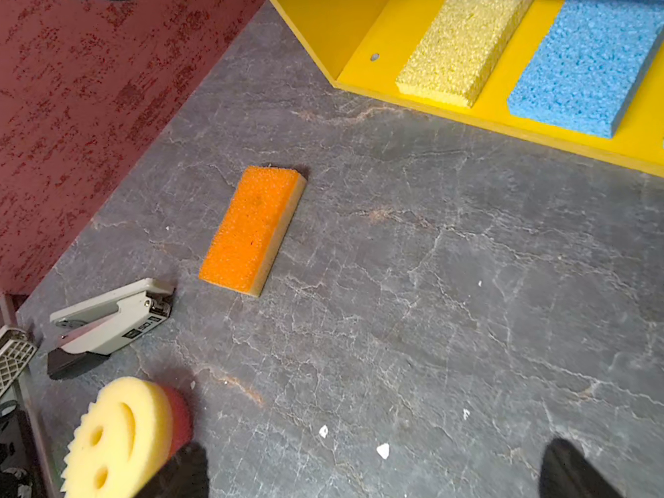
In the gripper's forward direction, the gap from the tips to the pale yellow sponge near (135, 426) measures 7.1 inches.
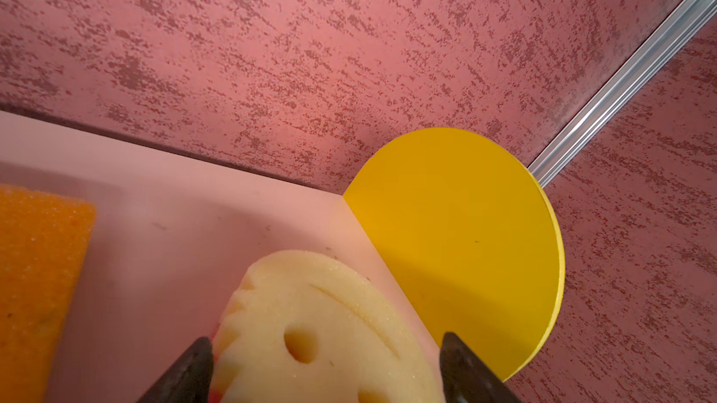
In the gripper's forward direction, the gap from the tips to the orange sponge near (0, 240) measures 0.6 inches.
